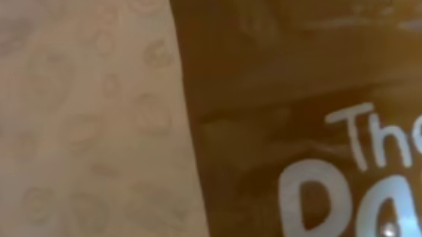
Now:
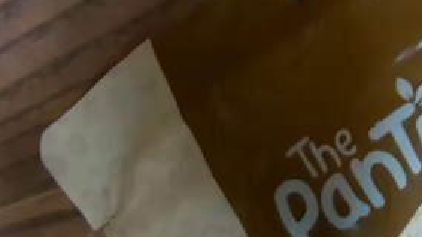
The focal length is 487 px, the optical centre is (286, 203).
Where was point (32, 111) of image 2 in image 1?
out of view
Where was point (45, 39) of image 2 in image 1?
out of view
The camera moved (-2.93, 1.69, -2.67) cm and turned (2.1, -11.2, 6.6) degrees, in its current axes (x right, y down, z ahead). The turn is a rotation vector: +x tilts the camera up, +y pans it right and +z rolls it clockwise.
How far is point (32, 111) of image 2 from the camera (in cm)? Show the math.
In image 1: out of view, so can't triangulate
Depth: about 11.9 cm
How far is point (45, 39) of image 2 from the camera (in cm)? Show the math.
In image 1: out of view, so can't triangulate
Depth: about 11.2 cm
